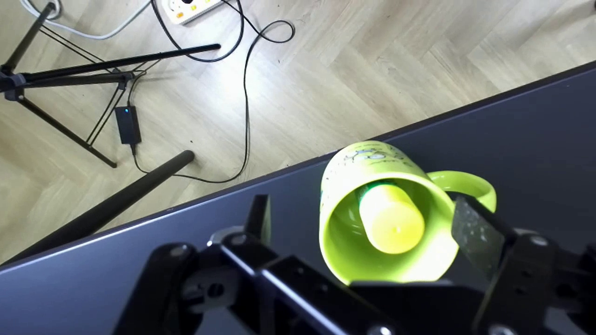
Operator: I want the one farther from the camera, the glue stick or the yellow mug.
1) the yellow mug
2) the glue stick
Robot: 1
Operator: Would the glue stick make it through a 70 mm-wide passage?
1) Yes
2) No
Robot: 1
Operator: distance from camera to the table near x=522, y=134?
1) 139 mm
2) 285 mm
Robot: 2
Operator: How long does the glue stick measure from end to end?
1) 4 mm
2) 20 mm
3) 9 mm
4) 43 mm
Robot: 4
